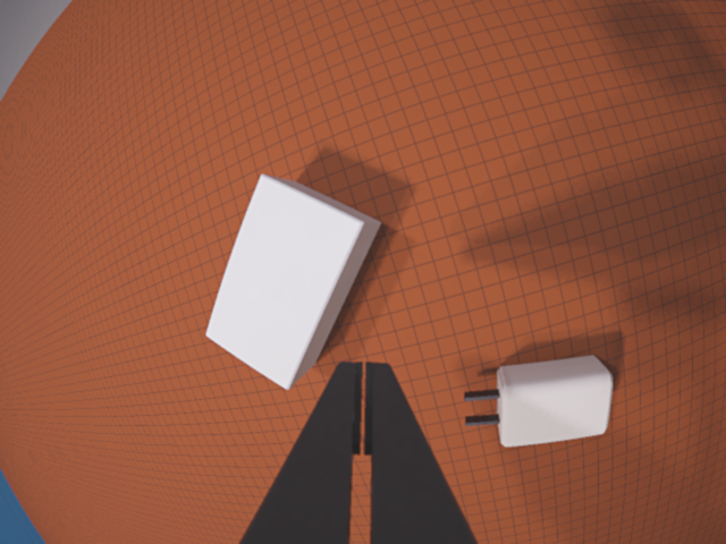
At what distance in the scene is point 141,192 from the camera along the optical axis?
0.631 feet

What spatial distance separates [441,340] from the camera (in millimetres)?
157

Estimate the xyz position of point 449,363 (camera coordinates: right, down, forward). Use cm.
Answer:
(4.0, 4.2, 15.7)

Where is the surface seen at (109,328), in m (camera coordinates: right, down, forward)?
(-0.187, 0.041, 0.218)

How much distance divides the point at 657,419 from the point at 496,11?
218 mm

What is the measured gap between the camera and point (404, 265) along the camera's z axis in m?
0.157

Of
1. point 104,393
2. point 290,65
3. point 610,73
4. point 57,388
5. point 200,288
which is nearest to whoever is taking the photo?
point 610,73

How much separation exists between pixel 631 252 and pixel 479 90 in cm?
9.9

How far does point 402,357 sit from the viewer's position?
0.163 m

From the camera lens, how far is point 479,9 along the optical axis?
0.131m

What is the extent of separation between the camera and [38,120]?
22.6 cm

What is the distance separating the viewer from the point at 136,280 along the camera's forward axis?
0.202m

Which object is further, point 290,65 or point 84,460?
point 84,460

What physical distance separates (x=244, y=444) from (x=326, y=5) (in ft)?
0.833

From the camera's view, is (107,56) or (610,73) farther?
(107,56)

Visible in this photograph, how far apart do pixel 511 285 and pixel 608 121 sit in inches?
3.46

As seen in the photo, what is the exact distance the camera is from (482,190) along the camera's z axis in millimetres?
144
